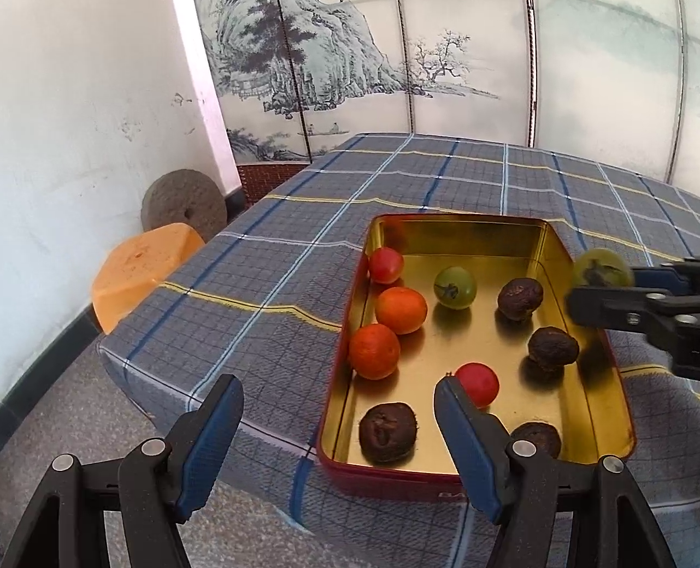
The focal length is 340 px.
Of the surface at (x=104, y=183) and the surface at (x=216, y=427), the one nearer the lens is the surface at (x=216, y=427).
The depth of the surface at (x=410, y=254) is 13.2 in.
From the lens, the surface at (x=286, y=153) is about 59.2 in away.
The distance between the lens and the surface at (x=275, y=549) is 23.3 in.
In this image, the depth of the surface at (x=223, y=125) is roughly 60.1 in.
